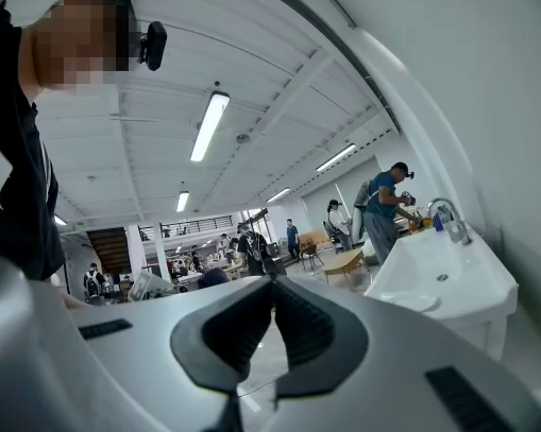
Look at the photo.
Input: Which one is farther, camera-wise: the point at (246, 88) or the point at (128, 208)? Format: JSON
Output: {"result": "point at (128, 208)"}
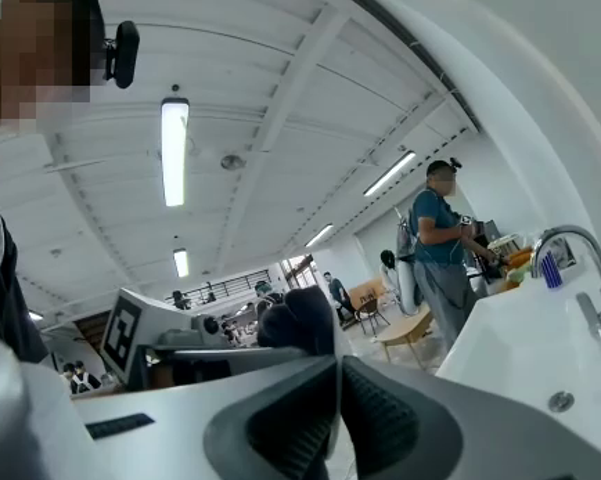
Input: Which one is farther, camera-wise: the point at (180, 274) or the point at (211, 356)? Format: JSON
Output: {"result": "point at (180, 274)"}
